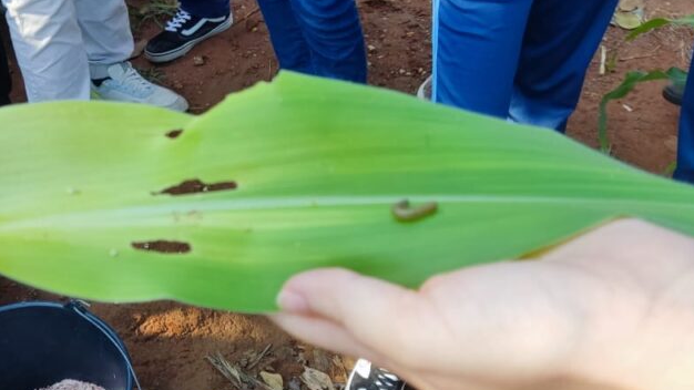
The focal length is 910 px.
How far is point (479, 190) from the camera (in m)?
0.674
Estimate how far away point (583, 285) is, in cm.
63.8
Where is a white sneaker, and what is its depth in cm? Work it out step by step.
Position in the image: (134, 89)
Edge pixels: (92, 80), (187, 104)
Span in pixels = sqrt((187 - 92)^2 + (104 - 80)^2) = 98 px
True span ≈ 19.4 cm
Depth = focal length * true span / span in pixels = 910 * 19.4 / 98 = 180.1 cm
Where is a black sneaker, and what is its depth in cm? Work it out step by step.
Position in the image: (184, 36)
Edge pixels: (144, 53), (231, 13)
Span in pixels = sqrt((231 - 144)^2 + (53 - 13)^2) = 96 px
True span ≈ 20.5 cm
Depth = focal length * true span / span in pixels = 910 * 20.5 / 96 = 194.3 cm
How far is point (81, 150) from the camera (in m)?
0.654
